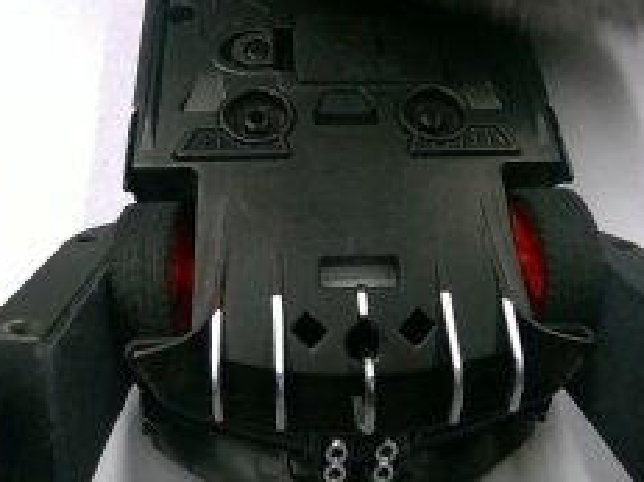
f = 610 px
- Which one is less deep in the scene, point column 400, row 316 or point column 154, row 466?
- point column 400, row 316
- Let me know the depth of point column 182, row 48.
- about 8.9cm
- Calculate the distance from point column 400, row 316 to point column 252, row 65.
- about 4.3cm
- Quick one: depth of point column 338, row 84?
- about 8.7cm
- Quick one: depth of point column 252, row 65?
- about 8.8cm
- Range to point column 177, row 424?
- about 8.4cm
